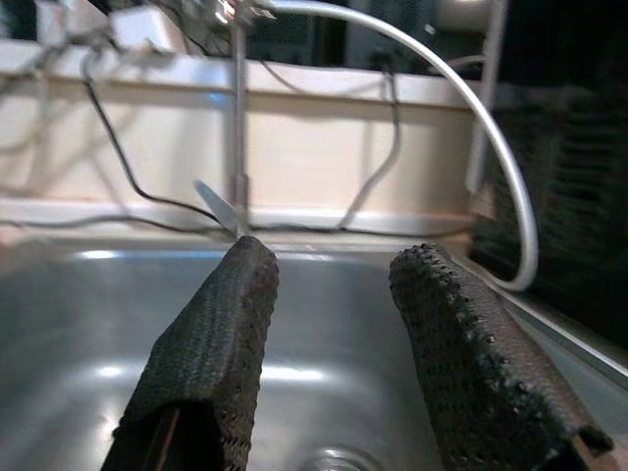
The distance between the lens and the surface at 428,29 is 60 centimeters.
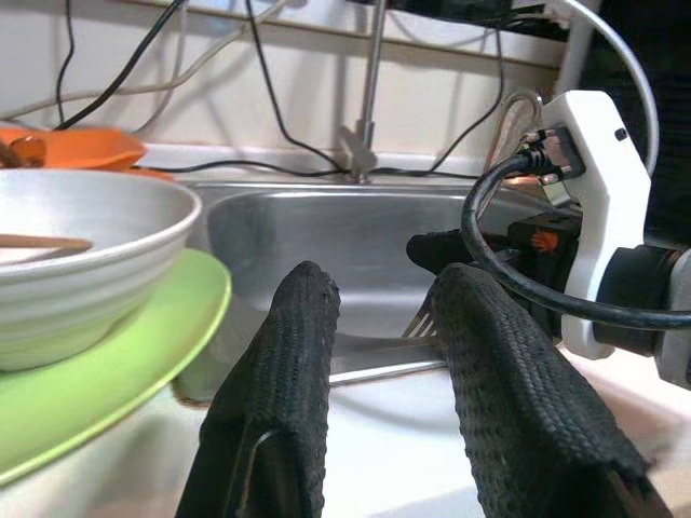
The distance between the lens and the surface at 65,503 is 14 centimeters.
